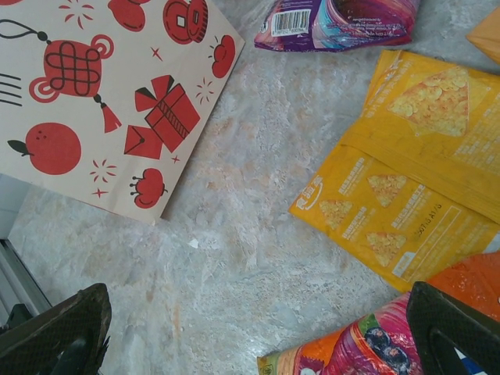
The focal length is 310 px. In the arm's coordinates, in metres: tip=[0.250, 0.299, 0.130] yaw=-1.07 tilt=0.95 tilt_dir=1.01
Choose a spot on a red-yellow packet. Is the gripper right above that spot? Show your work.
Red-yellow packet: pixel (375, 344)
Going straight down, the gripper lands at: (367, 296)
Offset right in the image ≈ 0.009 m
Offset up in the image ≈ -0.023 m
Image right, in the arm's axes = (cos(yaw), sin(yaw)) = (cos(-1.07), sin(-1.07)) = (0.480, -0.877)
Image up, in the arm's axes = (-sin(yaw), cos(yaw)) = (0.877, 0.480)
Move = offset right × image right + offset up × image up = 0.009 × (0.480, -0.877) + (-0.023) × (0.877, 0.480) = (-0.016, -0.019) m
Target = tip + move = (0.250, 0.299) + (-0.016, -0.019) = (0.234, 0.280) m
Length of the move = √((-0.016)² + (-0.019)²) = 0.025 m
Lined up (within 0.02 m)? 0.025 ≥ 0.02, so no
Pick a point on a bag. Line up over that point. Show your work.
Bag: pixel (101, 94)
Going straight down, the gripper lands at: (367, 296)
Offset right in the image ≈ -0.151 m
Offset up in the image ≈ 0.145 m
Image right, in the arm's axes = (cos(yaw), sin(yaw)) = (cos(-1.07), sin(-1.07)) = (0.480, -0.877)
Image up, in the arm's axes = (-sin(yaw), cos(yaw)) = (0.877, 0.480)
Move = offset right × image right + offset up × image up = -0.151 × (0.480, -0.877) + 0.145 × (0.877, 0.480) = (0.055, 0.202) m
Target = tip + move = (0.250, 0.299) + (0.055, 0.202) = (0.305, 0.501) m
Length of the move = √(0.055² + 0.202²) = 0.209 m
Already lined up (within 0.02 m)? 0.209 ≥ 0.02, so no
